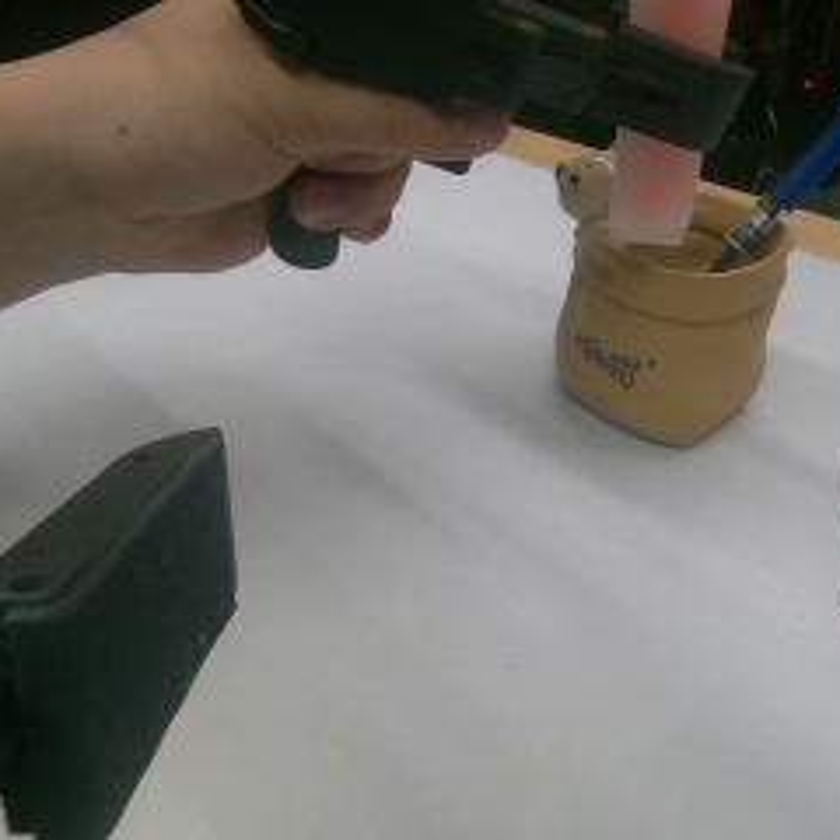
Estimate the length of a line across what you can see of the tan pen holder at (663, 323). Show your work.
Physical size ≈ 7.5 cm
Edge pixels: (567, 292), (765, 338)
Size in the image = sqrt((765 - 567)^2 + (338 - 292)^2) = 203 px
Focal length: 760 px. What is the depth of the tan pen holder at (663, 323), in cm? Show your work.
Distance from the camera = focal length * physical size / size in the image = 760 * 7.5 / 203 = 28.1 cm
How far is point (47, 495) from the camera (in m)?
0.29
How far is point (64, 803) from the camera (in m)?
0.06
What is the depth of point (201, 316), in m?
0.39
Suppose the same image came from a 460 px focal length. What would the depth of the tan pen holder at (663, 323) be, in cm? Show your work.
Distance from the camera = focal length * physical size / size in the image = 460 * 7.5 / 203 = 17.0 cm
